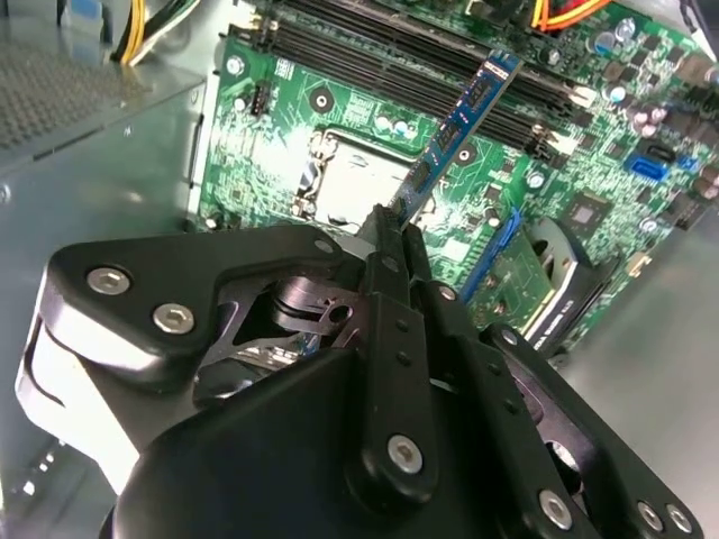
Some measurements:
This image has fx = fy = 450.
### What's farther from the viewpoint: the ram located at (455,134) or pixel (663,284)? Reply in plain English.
Farther: pixel (663,284)

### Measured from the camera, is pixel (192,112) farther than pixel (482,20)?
Yes

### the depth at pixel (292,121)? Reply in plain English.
Maybe 221 millimetres.

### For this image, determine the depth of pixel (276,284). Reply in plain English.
It's 112 millimetres away.

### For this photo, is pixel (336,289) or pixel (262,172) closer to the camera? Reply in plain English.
pixel (336,289)

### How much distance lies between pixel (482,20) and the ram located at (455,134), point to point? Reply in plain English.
Close to 77 millimetres.

